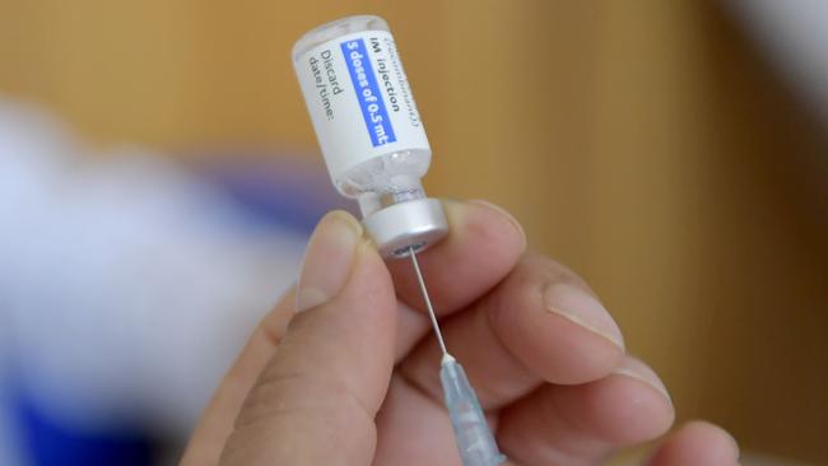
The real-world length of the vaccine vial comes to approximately 4 centimetres.
